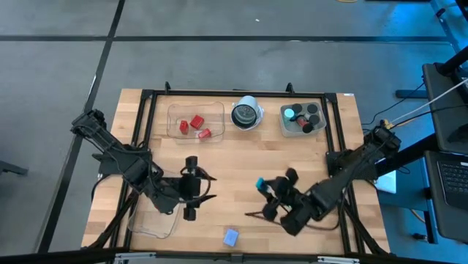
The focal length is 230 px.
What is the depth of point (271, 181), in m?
0.816
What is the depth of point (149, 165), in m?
0.616
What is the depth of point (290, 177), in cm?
77.8
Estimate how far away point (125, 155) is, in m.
0.608
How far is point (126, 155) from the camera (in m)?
0.607
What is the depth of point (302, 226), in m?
0.634
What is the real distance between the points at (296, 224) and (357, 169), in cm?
22.3
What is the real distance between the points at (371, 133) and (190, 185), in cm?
52.8
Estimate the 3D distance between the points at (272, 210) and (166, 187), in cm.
34.6
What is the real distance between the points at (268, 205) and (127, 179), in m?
0.418
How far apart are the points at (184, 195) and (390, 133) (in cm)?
60.7
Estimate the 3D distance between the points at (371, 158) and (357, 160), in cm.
3.3
